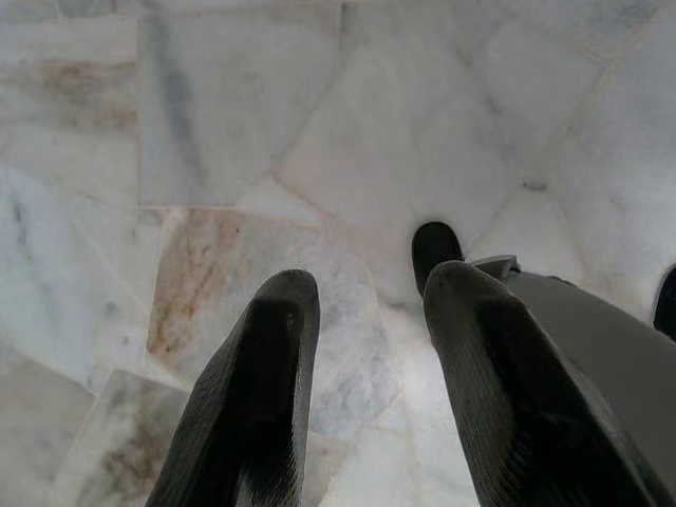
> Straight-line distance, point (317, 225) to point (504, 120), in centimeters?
32.8
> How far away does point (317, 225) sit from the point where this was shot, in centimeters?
69.9
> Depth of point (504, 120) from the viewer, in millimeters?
637
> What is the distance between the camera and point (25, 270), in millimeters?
809
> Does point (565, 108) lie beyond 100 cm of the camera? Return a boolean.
false
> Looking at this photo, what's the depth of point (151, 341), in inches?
30.3
